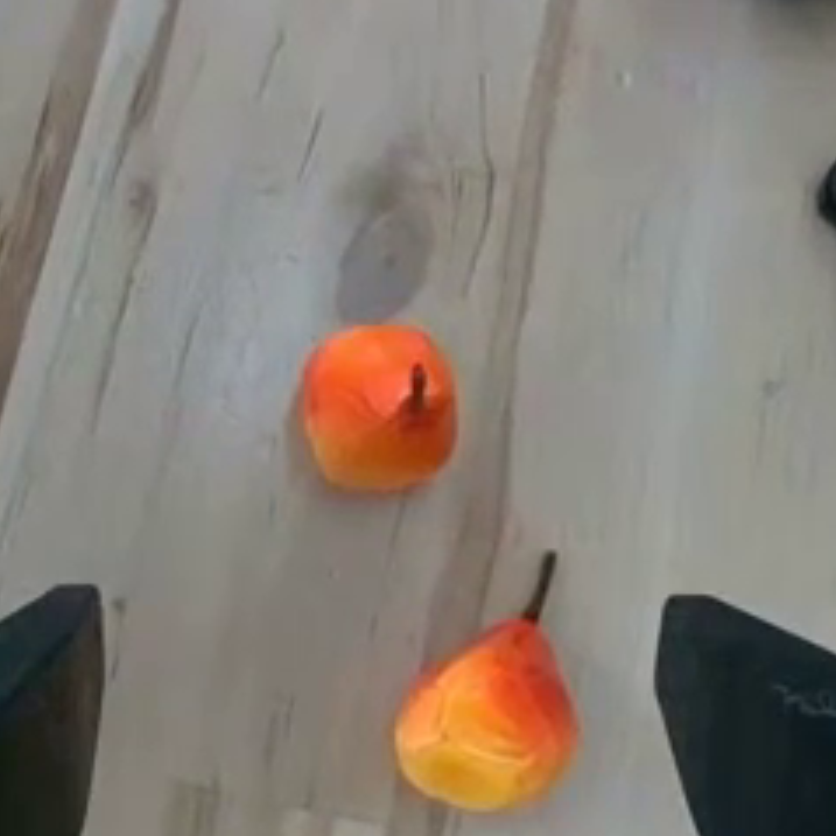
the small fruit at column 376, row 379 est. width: 0.03 m.
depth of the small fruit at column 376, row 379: 0.20 m.
